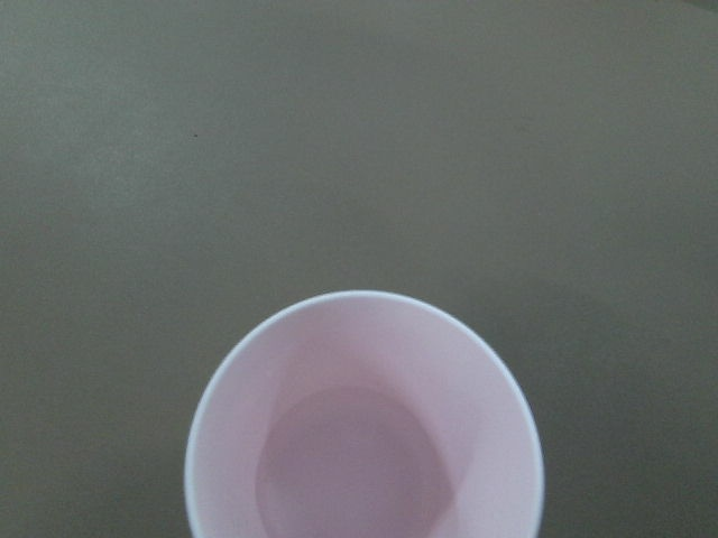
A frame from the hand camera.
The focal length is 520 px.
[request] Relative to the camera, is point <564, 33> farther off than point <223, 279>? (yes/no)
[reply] Yes.
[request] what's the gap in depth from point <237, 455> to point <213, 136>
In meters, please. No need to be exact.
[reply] 0.10m.
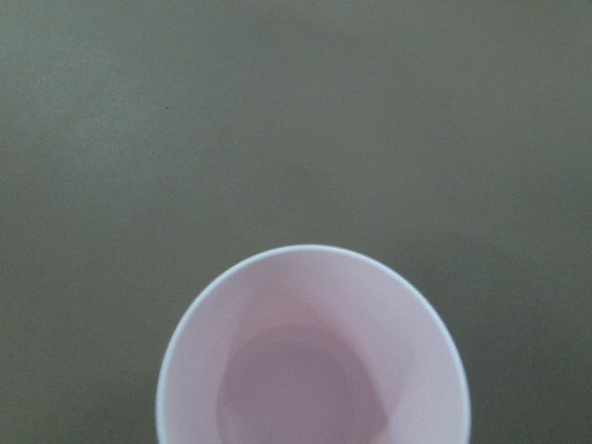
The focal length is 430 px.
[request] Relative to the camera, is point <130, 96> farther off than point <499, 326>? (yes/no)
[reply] Yes.
